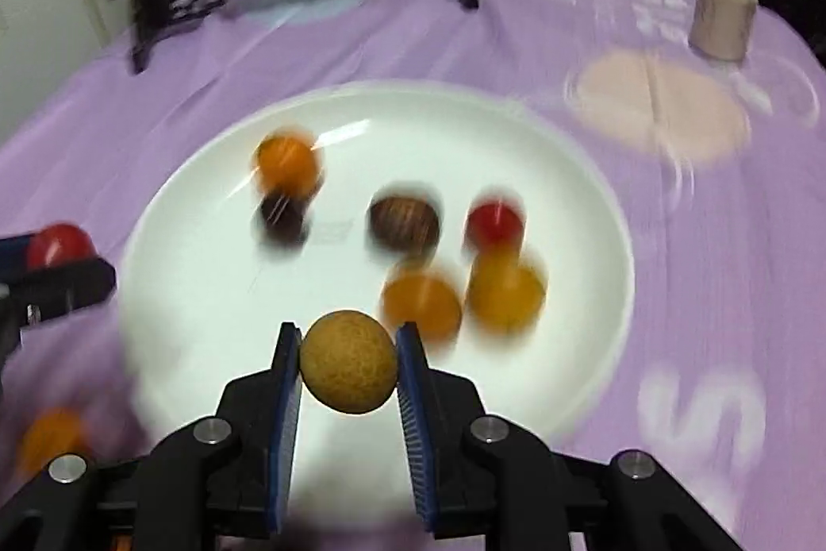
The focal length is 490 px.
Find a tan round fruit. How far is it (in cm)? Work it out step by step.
Pixel: (347, 349)
Edge pixels: (348, 310), (348, 413)
Span in the image = 413 − 310 = 103 px
Actual span ≈ 2.4 cm
Distance = focal length × actual span ÷ span in the image = 490 × 2.4 ÷ 103 = 11.4 cm
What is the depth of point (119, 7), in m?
1.349
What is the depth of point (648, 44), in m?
0.393
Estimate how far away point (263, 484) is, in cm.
6.7
